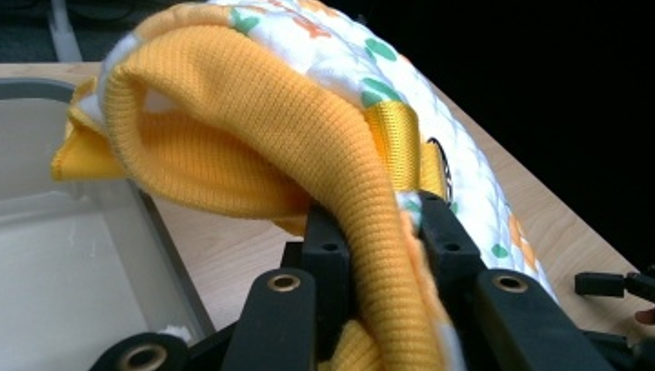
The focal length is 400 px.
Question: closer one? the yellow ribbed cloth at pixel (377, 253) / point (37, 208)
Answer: the yellow ribbed cloth at pixel (377, 253)

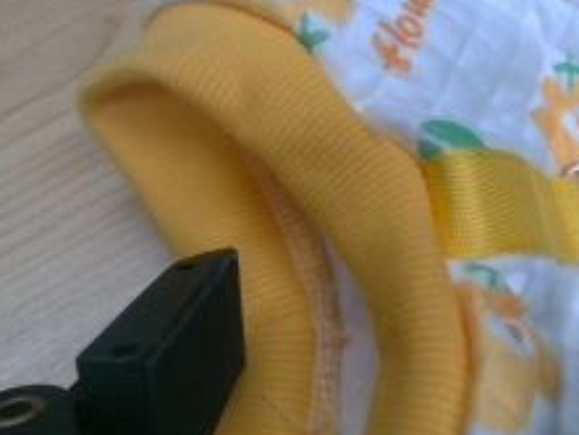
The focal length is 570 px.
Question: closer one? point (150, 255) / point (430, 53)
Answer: point (430, 53)

